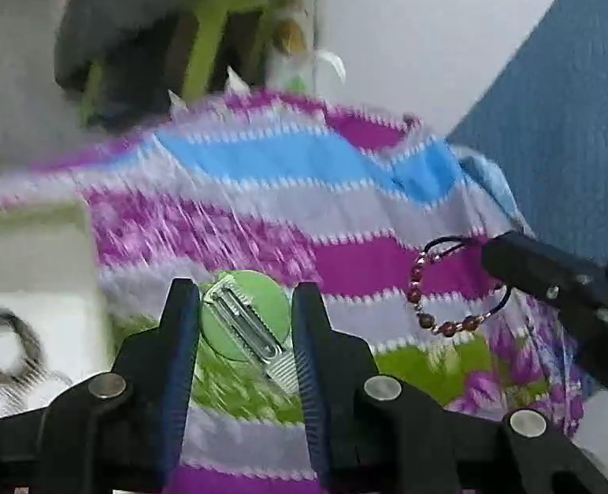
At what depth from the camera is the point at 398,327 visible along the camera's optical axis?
40.4 cm

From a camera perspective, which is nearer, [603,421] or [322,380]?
[322,380]

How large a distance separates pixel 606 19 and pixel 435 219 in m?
0.287

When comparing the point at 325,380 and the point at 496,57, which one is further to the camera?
the point at 496,57

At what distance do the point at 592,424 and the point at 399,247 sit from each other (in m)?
0.339

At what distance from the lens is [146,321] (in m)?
0.317

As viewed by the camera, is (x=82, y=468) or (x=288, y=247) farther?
(x=288, y=247)

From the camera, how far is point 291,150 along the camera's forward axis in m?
0.469

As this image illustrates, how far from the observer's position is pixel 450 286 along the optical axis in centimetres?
46.9

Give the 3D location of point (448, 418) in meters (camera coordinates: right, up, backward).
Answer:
(0.023, -0.028, -0.072)

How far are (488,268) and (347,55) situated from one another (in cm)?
71.5

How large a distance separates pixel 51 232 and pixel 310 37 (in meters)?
0.776

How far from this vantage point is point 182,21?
0.707 m

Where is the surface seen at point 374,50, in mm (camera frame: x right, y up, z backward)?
(123, 321, -753)

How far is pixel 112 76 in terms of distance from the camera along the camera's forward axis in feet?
2.781

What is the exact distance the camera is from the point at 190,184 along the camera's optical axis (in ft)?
1.248

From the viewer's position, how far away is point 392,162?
0.524m
